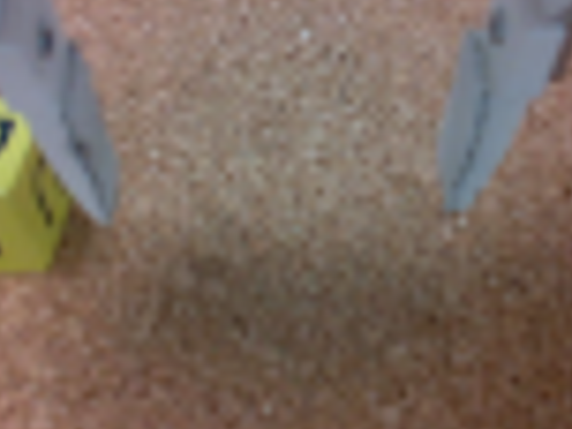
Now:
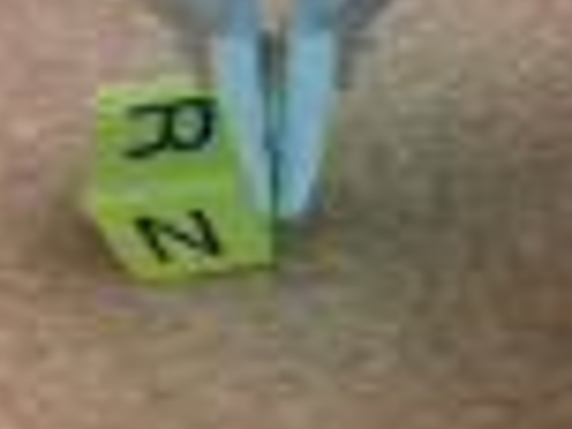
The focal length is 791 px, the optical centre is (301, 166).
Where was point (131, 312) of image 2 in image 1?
out of view
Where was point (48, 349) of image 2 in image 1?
out of view
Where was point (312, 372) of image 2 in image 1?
out of view
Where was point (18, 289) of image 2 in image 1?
out of view
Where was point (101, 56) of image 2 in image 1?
out of view
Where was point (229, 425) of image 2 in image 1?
out of view
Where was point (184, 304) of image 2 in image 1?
out of view
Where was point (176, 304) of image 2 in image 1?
out of view
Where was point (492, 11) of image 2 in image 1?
out of view
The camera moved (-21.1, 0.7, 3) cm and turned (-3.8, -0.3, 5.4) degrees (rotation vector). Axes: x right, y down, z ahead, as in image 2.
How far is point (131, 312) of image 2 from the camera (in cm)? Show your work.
Same point in image 1: out of view, so can't triangulate
Depth by eye ≈ 19.2 cm
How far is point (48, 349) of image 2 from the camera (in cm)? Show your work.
Same point in image 1: out of view, so can't triangulate
Depth by eye ≈ 18.8 cm
